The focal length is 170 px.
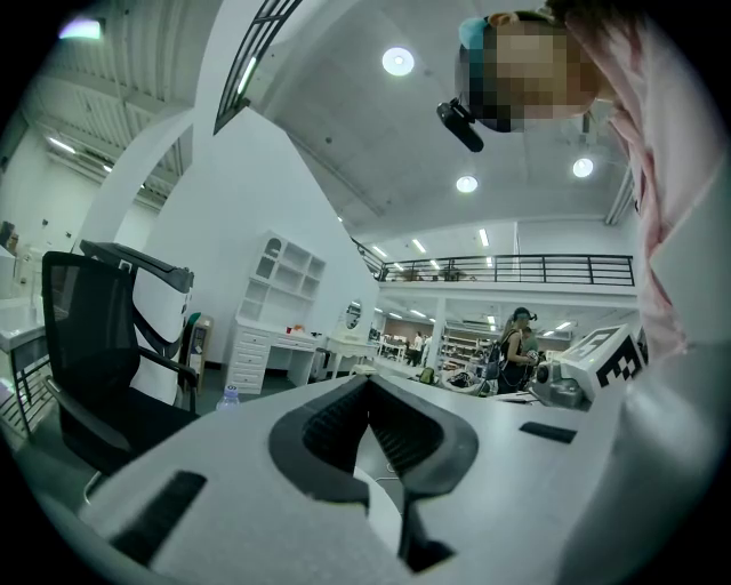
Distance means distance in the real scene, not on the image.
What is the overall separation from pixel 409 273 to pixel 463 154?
4138mm

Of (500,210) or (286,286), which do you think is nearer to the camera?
(286,286)

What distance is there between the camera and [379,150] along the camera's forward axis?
13.783 feet

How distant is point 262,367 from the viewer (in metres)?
1.59

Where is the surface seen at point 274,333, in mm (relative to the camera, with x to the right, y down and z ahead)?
(-967, 450, 1703)

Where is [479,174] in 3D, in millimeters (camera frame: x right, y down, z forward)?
(3316, -3400, 3868)

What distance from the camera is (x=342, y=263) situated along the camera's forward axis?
3066 millimetres

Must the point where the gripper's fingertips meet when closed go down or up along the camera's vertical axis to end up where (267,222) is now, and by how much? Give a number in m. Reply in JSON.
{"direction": "up", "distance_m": 0.985}

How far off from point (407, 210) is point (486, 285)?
4038mm

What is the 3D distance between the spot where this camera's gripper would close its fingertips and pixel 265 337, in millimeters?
1895

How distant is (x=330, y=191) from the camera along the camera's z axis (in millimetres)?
6081

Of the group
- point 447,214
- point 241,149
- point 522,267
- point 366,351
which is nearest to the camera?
point 241,149

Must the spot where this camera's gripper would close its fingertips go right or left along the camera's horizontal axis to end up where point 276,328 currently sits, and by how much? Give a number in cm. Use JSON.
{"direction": "left", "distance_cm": 107.3}

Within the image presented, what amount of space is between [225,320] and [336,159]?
565.7cm

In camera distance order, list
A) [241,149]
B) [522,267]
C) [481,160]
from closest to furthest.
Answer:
[241,149]
[481,160]
[522,267]

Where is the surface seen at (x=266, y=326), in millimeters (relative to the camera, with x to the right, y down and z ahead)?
(-1143, 408, 1833)

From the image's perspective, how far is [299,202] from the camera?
2.37 meters

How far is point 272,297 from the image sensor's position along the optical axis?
208.9cm

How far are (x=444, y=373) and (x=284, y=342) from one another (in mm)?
3815

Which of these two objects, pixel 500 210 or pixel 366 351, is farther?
pixel 500 210

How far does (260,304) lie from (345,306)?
1.55m

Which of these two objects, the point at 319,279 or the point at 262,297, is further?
the point at 319,279

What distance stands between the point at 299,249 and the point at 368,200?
517.3 centimetres

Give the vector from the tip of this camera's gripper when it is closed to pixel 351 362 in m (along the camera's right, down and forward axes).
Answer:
(-0.245, 1.211, 2.795)

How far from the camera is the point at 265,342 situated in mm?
1627

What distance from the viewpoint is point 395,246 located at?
7581 millimetres

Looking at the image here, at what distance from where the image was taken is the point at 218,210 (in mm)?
1581
